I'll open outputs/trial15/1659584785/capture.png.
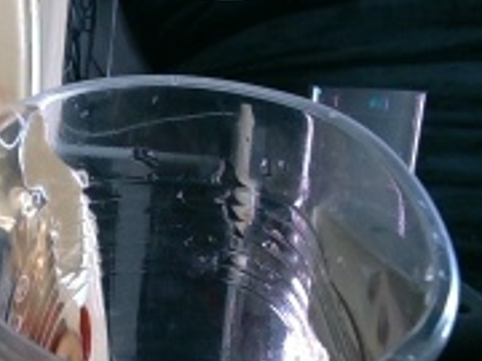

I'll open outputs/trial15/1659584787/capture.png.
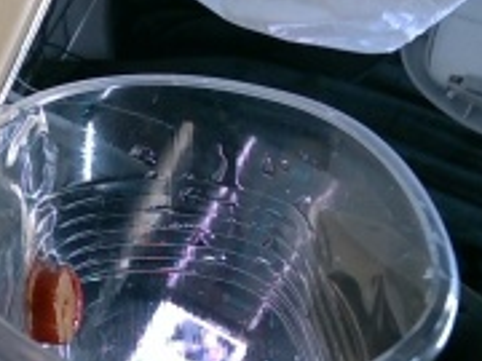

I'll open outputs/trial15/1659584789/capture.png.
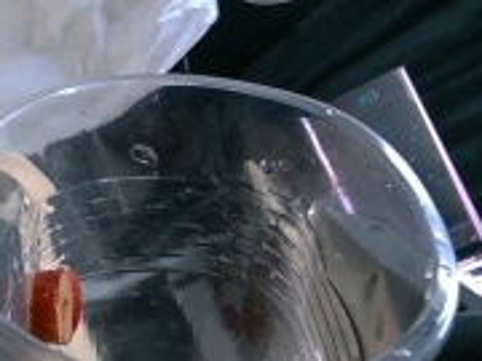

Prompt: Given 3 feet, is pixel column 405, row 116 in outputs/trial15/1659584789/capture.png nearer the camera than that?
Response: no

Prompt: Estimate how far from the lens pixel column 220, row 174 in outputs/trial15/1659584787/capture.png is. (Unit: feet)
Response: 0.4

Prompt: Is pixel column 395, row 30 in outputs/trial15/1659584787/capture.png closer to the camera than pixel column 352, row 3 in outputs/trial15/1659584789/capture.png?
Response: yes

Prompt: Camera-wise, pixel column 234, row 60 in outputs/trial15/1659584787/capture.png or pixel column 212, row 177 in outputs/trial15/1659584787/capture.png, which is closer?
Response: pixel column 212, row 177 in outputs/trial15/1659584787/capture.png

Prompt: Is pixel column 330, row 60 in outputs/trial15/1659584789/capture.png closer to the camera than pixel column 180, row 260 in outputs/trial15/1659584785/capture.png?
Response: no

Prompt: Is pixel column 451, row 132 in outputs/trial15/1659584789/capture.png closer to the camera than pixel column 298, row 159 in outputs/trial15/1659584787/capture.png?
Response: no

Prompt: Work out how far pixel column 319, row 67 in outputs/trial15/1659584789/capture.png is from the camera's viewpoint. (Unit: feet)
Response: 8.4

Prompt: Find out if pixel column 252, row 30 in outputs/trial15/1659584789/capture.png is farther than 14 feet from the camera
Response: no

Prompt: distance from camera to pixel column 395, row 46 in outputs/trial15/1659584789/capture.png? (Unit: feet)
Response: 8.9

